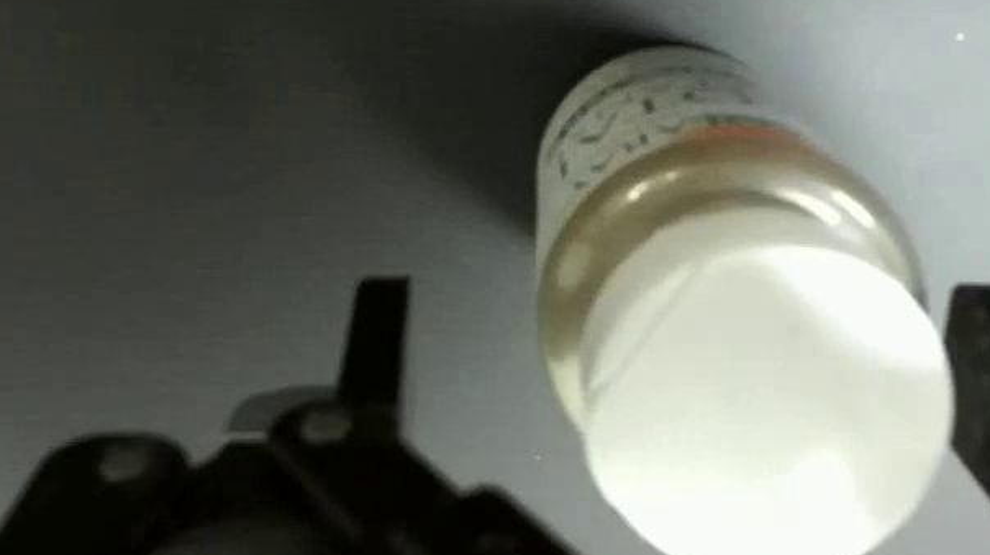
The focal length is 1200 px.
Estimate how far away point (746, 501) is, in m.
0.132
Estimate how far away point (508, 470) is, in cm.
25.2
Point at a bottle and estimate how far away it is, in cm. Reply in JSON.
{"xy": [740, 341], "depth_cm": 12.7}
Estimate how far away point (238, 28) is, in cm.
22.8
